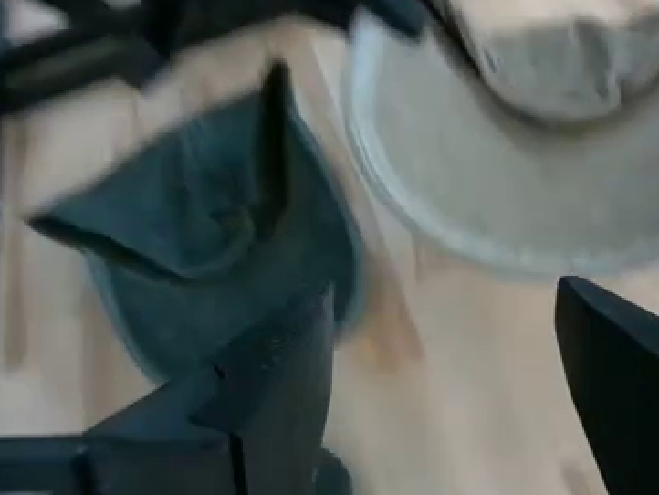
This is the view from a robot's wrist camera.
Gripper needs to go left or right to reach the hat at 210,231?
Left, no doubt.

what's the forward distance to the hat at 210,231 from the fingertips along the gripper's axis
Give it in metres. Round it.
Around 0.28 metres forward.

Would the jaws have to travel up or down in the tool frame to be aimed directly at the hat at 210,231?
Move down.

